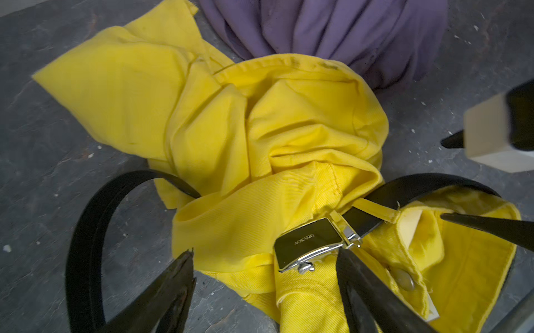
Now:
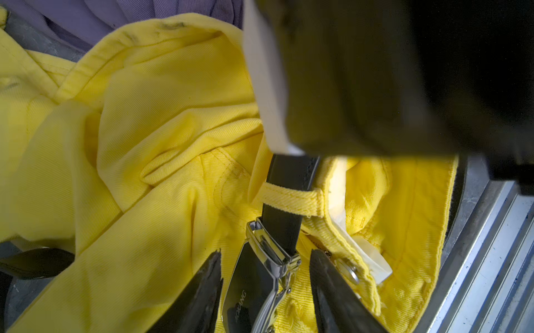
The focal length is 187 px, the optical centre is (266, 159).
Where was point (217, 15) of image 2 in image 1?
[353, 69]
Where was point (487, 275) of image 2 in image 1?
out of view
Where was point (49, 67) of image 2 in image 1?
[211, 55]
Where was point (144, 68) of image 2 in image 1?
[292, 83]
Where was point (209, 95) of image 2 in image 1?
[330, 119]
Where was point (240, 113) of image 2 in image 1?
[351, 141]
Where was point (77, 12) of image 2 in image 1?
[252, 30]
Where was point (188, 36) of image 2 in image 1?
[331, 75]
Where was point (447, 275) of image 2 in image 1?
out of view
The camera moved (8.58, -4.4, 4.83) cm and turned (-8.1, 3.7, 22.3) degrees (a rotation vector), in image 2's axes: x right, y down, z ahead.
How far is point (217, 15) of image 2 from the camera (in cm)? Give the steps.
Match in image 1: (353, 69)
Lens distortion: small, but non-square pixels can throw off triangulation
Depth: about 17.4 cm
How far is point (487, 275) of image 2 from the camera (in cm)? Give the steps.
Match in image 1: out of view, so can't triangulate
Depth: about 21.3 cm
